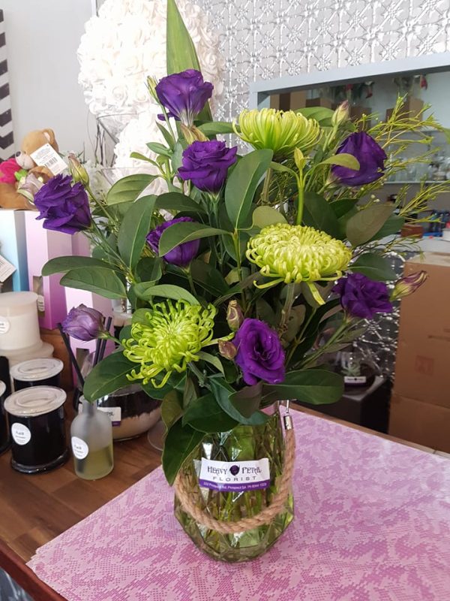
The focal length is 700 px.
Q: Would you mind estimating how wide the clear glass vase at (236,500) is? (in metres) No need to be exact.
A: 0.14 m
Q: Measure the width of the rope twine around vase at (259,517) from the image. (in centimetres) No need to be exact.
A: 14 cm
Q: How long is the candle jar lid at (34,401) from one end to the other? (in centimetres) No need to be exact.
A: 10 cm
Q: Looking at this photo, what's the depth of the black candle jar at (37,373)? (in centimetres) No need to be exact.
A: 117 cm
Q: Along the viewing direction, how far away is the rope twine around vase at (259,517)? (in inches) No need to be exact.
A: 34 in
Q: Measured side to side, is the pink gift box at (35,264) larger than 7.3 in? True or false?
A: false
